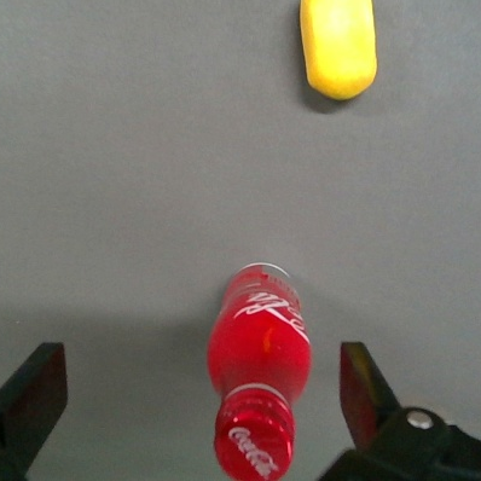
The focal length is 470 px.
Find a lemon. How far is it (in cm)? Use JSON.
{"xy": [335, 9], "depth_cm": 28.6}
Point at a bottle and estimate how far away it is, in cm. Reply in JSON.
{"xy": [260, 342], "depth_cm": 20.2}
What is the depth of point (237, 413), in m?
0.155
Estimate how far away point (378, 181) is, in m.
0.332
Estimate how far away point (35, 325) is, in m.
0.349
